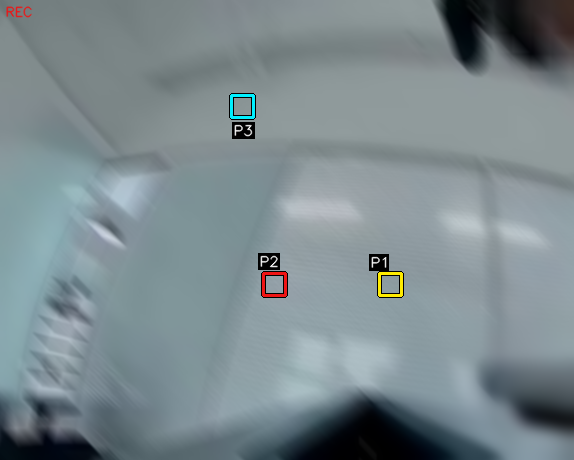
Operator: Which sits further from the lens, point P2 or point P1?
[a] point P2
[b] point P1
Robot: a
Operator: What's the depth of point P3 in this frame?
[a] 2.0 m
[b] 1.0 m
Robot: a
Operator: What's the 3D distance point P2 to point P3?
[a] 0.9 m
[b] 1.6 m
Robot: b
